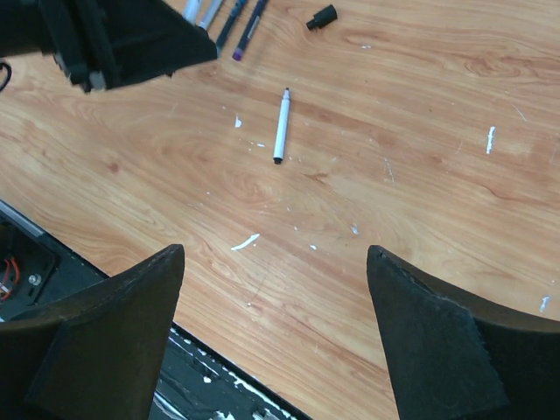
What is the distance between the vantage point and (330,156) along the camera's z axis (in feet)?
1.133

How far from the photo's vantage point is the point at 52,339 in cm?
6.3

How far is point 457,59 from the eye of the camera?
0.326 m

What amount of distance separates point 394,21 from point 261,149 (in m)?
0.194

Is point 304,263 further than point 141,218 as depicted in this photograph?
No

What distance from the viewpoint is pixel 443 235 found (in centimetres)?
29.9

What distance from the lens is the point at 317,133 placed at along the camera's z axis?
0.355 meters

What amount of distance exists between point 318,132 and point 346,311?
0.180m

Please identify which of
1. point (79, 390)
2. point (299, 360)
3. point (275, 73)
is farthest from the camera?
point (275, 73)

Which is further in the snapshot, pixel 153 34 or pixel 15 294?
pixel 15 294

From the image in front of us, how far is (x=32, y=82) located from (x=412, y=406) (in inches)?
25.00

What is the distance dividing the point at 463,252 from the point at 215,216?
0.242m

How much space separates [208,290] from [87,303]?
0.920ft

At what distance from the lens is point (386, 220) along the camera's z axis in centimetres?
31.6

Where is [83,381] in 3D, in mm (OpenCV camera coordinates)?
(-42, 38, 73)

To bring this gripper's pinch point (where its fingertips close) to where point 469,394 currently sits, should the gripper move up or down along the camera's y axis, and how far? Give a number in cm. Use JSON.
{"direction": "down", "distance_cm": 2.0}

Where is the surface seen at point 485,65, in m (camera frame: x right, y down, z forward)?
(0.196, -0.135, 0.317)

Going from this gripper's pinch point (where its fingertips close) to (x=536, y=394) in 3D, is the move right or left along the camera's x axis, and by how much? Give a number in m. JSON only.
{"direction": "right", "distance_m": 0.050}

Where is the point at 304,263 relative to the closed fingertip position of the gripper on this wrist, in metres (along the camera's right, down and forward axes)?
(0.032, 0.035, 0.182)

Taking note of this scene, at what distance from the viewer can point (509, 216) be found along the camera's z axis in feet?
0.938

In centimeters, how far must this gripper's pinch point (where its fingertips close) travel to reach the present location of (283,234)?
19.5

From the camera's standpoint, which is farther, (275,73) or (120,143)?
(120,143)

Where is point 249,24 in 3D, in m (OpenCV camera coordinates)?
(-0.033, -0.218, 0.403)

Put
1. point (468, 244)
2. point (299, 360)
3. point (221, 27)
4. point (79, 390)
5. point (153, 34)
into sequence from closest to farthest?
1. point (79, 390)
2. point (153, 34)
3. point (468, 244)
4. point (299, 360)
5. point (221, 27)

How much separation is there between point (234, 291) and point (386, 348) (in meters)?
0.240

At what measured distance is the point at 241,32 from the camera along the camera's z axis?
41.2 centimetres

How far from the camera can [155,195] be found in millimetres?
401
